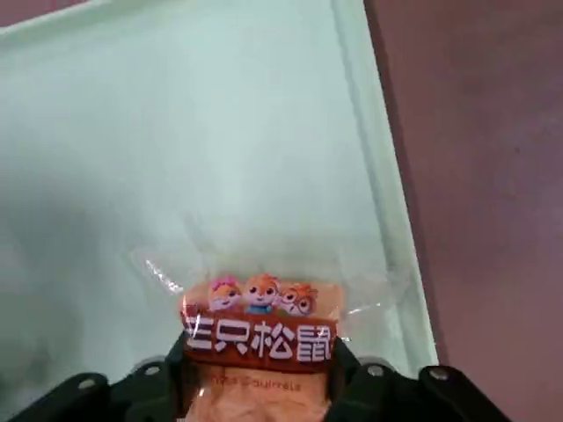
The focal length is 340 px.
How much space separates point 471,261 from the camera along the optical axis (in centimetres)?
17.5

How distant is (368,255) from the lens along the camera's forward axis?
0.580 ft

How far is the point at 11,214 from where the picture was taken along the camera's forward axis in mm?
193

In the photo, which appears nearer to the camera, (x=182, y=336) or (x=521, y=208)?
(x=182, y=336)

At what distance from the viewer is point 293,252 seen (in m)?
0.181

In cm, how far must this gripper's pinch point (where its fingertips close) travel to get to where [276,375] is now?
3.5

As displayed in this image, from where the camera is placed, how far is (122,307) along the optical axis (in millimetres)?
193

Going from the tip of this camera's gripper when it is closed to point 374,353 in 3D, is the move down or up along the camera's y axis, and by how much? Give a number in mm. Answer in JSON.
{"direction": "down", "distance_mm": 22}

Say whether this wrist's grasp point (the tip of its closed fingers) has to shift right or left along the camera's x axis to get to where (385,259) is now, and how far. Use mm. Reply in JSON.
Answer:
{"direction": "right", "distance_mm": 62}

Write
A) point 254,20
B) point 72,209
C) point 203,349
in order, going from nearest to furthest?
point 203,349 → point 254,20 → point 72,209

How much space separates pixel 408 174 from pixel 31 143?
0.206 metres

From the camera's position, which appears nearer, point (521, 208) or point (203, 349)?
point (203, 349)

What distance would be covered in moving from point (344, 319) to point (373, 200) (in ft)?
0.217

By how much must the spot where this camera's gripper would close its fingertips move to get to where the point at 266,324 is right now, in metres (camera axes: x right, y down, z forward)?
(0.003, -0.014, -0.033)

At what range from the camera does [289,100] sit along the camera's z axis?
0.172m

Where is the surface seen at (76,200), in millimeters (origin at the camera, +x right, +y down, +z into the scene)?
(-115, -7, 189)

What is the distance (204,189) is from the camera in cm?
18.2

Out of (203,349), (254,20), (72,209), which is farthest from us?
(72,209)

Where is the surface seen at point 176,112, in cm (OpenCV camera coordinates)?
(-5.6, -5.2, 17.9)

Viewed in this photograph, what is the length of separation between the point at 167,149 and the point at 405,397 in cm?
15.5

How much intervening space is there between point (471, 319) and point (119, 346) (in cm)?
19.6

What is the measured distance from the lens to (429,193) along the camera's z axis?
17.4cm

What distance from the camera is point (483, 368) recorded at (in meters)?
0.182

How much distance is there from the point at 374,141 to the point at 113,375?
0.197 metres

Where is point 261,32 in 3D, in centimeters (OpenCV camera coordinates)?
(-1.0, -9.0, 17.0)

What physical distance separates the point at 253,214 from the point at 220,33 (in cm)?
9.4

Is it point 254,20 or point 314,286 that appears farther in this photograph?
point 254,20
